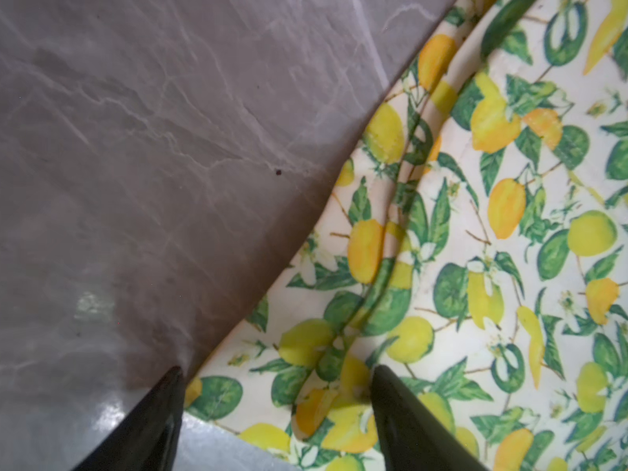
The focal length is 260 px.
Tell me how much more distant the spot at pixel (561,384) is than the spot at pixel (10,306). Answer in mm.

65

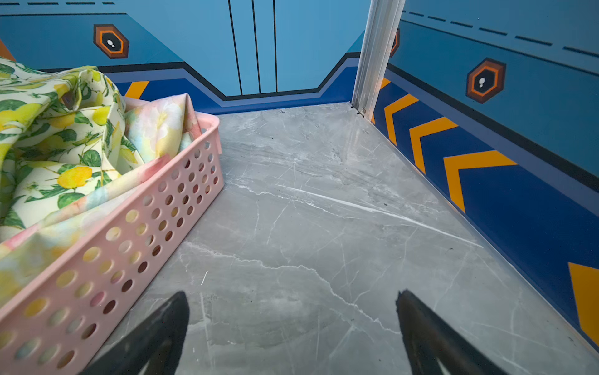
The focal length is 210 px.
Tell me how much more distant the spot at pixel (436,230) is than the spot at pixel (70,238). Answer in mm.

94

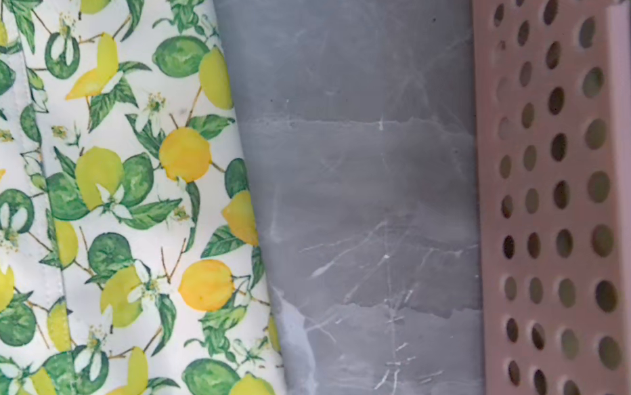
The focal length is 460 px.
Tell me how much more distant the spot at pixel (520,376) is than the spot at pixel (51,260). Answer in mm.

26

